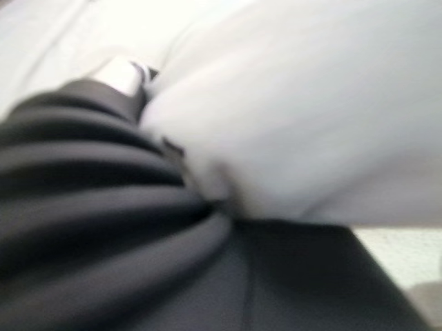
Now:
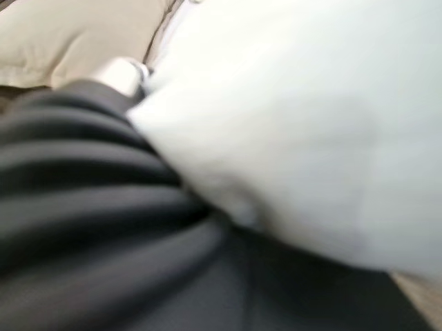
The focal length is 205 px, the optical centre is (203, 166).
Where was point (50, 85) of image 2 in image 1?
out of view
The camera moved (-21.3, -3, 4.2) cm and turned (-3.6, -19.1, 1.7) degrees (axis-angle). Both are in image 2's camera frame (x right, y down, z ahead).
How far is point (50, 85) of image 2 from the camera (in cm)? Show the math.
In image 1: out of view, so can't triangulate
Estimated depth ≈ 44.2 cm
